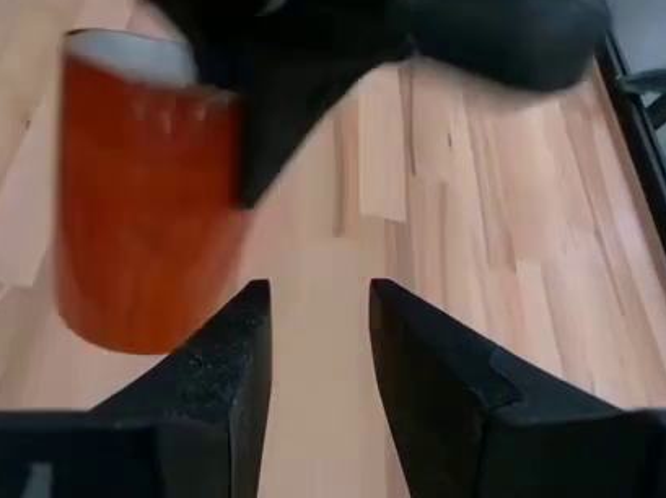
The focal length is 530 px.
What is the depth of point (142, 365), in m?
0.35
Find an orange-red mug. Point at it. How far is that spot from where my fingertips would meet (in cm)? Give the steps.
Where the fingertips would meet: pixel (327, 301), depth ~ 10.9 cm
Orange-red mug: pixel (142, 191), depth ~ 19.2 cm
Ahead = object depth - fingertip depth = 19.2 - 10.9 = 8.3 cm
Right of the fingertips ~ -5.9 cm
Down from the fingertips ~ -2.6 cm
Total distance = sqrt(ahead**2 + right**2 + down**2) = sqrt(8.3**2 + (-5.9)**2 + (-2.6)**2) = 10.5 cm
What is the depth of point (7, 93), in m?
0.44
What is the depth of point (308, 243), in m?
0.42
